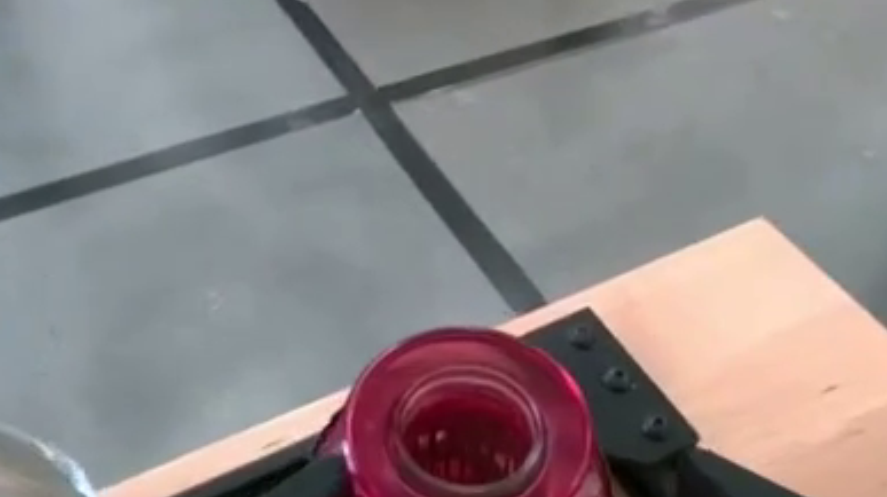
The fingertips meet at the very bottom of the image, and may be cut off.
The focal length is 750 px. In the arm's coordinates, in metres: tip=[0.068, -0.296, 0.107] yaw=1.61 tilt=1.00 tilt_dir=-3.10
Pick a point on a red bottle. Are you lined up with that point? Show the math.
Red bottle: at (461, 436)
Spot straight below the gripper: (519, 485)
Gap right in the image: about -0.009 m
Gap up in the image: about 0.010 m
Image right, in the arm's axes = (cos(yaw), sin(yaw)) = (cos(1.61), sin(1.61)) = (-0.039, 0.999)
Image up, in the arm's axes = (-sin(yaw), cos(yaw)) = (-0.999, -0.039)
Move = gap right * image right + gap up * image up = -0.009 * (-0.039, 0.999) + 0.010 * (-0.999, -0.039) = (-0.010, -0.009) m
New position = tip + move = (0.068, -0.296) + (-0.010, -0.009) = (0.058, -0.305) m
Length of the move = sqrt((-0.010)^2 + (-0.009)^2) = 0.013 m
Lined up (within 0.02 m)? 0.013 < 0.02, so yes
